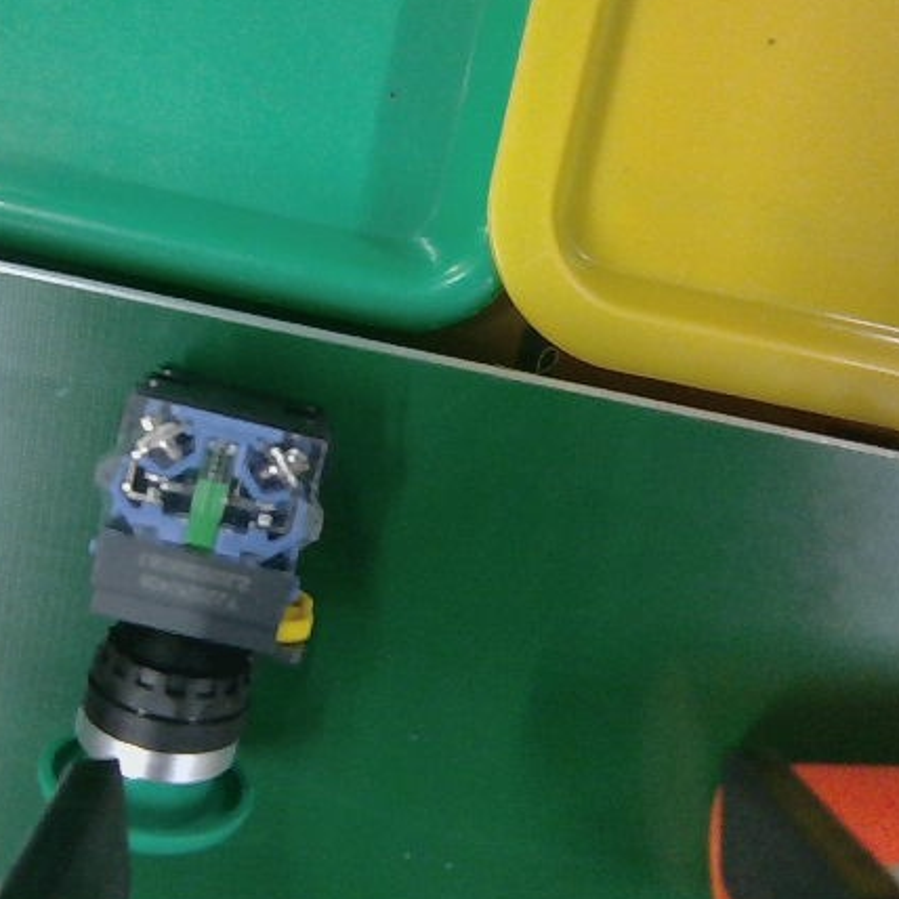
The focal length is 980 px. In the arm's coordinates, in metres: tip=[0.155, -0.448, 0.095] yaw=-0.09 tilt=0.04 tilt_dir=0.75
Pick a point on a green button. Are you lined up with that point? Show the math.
Green button: pixel (204, 538)
Going straight down, the gripper lands at: (400, 702)
Gap right in the image ≈ -0.034 m
Gap up in the image ≈ 0.038 m
Image right, in the arm's axes = (cos(yaw), sin(yaw)) = (cos(-0.09), sin(-0.09)) = (0.996, -0.090)
Image up, in the arm's axes = (-sin(yaw), cos(yaw)) = (0.090, 0.996)
Move = gap right × image right + gap up × image up = -0.034 × (0.996, -0.090) + 0.038 × (0.090, 0.996) = (-0.030, 0.041) m
Target = tip + move = (0.155, -0.448) + (-0.030, 0.041) = (0.125, -0.407) m
Length of the move = √((-0.030)² + 0.041²) = 0.051 m
Lined up (within 0.02 m)? 0.051 ≥ 0.02, so no
